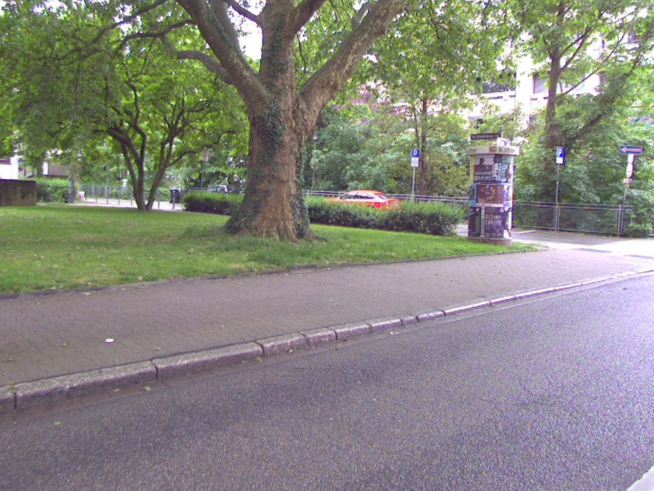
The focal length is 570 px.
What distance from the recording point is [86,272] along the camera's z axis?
788 centimetres

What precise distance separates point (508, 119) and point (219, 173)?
808 inches

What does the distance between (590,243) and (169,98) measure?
19.3 m

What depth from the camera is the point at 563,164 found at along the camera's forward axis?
85.1ft

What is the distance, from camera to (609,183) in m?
31.4

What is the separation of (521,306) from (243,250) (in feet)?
16.0

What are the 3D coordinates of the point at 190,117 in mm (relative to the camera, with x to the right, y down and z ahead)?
(-7327, -6554, 29435)

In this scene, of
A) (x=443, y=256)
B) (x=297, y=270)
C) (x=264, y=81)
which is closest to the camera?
(x=297, y=270)

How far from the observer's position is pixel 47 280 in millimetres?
7256

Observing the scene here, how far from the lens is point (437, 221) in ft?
68.7

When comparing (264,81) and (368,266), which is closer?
(368,266)

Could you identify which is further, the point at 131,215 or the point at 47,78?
the point at 131,215

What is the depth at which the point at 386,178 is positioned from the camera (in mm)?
35686

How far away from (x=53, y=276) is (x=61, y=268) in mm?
528

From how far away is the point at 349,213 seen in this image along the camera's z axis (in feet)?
76.2

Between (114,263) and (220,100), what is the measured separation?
17.6 meters

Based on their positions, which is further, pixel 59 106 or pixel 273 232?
pixel 59 106

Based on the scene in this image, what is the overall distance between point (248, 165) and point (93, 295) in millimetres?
6029

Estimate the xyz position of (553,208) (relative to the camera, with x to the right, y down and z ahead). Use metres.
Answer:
(9.96, -1.64, 26.66)

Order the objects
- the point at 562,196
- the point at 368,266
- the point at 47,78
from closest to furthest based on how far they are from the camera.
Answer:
the point at 368,266 → the point at 47,78 → the point at 562,196

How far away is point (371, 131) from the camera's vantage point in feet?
127

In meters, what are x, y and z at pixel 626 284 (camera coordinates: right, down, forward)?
(5.52, 0.66, 11.45)

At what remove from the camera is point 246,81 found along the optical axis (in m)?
11.4
